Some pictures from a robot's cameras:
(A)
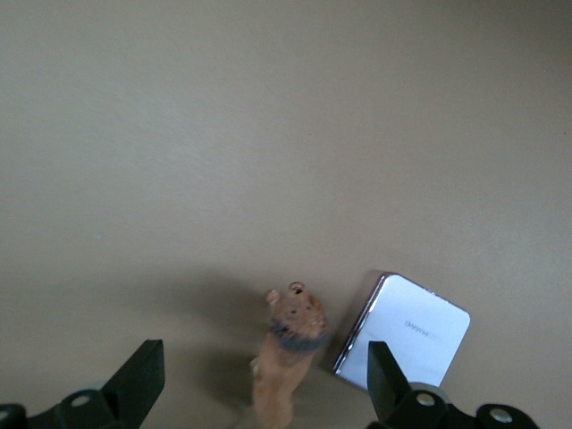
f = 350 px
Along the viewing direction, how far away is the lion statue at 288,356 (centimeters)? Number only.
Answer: 19.5
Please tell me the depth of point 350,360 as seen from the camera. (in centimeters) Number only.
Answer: 25.4
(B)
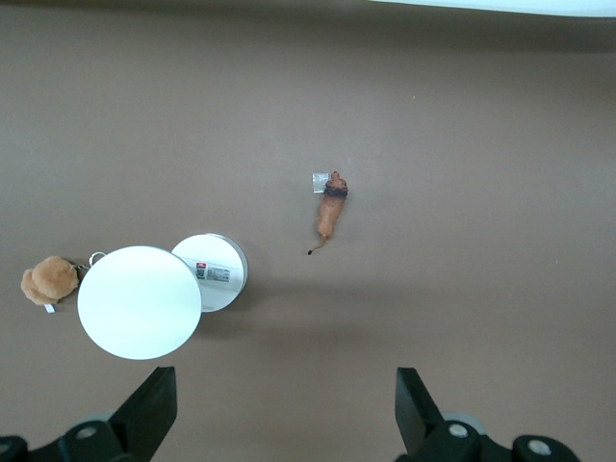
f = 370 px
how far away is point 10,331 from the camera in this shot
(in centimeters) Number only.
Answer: 59.1
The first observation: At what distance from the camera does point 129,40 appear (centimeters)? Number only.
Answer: 23.8
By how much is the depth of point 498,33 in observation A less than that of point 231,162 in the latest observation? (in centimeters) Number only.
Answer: 29.8
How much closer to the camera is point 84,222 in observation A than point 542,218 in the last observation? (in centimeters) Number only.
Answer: 34.9
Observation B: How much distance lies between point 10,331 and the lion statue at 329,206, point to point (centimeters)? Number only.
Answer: 54.7
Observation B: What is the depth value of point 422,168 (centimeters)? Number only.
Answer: 57.8
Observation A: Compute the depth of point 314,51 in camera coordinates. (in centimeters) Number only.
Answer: 25.6
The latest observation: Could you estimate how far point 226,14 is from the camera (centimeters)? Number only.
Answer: 56.1
